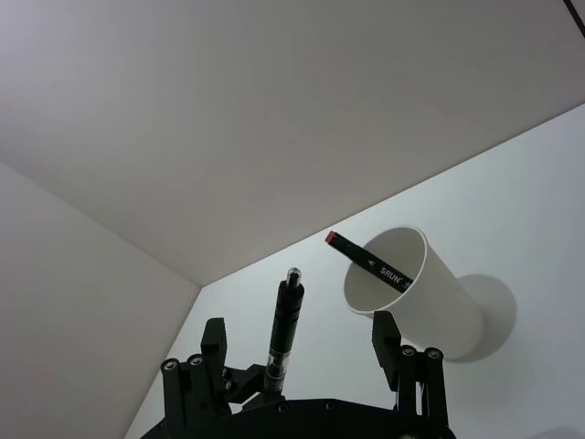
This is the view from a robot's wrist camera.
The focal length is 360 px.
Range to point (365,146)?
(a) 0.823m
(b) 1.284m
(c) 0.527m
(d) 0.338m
(c) 0.527m
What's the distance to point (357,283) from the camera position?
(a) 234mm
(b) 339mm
(b) 339mm
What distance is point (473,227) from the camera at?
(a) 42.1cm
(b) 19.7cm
(a) 42.1cm
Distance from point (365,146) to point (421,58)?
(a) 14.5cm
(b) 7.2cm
(a) 14.5cm
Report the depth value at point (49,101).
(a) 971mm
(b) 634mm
(b) 634mm
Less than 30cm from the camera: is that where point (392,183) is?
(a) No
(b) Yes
(a) No
